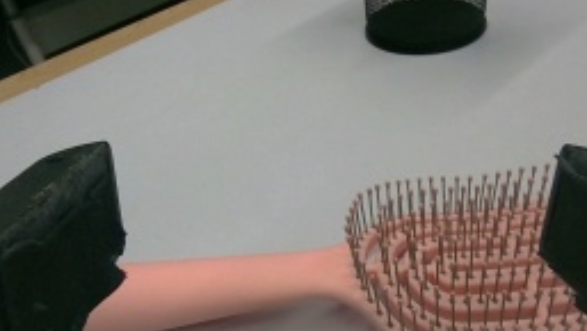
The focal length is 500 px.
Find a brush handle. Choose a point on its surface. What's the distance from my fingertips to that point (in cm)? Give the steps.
Where the fingertips would meet: pixel (343, 196), depth ≈ 11.2 cm
Brush handle: pixel (177, 295), depth ≈ 17.5 cm
Ahead = object depth - fingertip depth = 17.5 - 11.2 = 6.3 cm
Right of the fingertips ≈ -5.3 cm
Down from the fingertips ≈ 3.6 cm
Total distance = sqrt(ahead^2 + right^2 + down^2) = sqrt(6.3^2 + (-5.3)^2 + 3.6^2) = 9.0 cm
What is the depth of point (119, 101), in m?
0.340
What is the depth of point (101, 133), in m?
0.311
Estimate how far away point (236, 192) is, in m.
0.248
